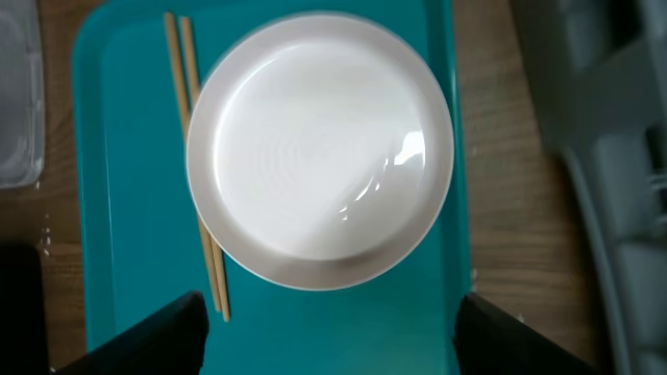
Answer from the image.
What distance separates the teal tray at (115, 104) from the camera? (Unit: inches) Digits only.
11.4

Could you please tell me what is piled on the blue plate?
The plate is white rather than blue, and nothing is piled on it.

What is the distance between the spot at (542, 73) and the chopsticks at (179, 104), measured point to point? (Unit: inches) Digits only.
10.4

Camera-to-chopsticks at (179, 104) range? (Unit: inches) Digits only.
10.8

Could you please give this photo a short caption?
White plate and chopsticks on a teal tray

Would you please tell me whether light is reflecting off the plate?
Yes, it is.

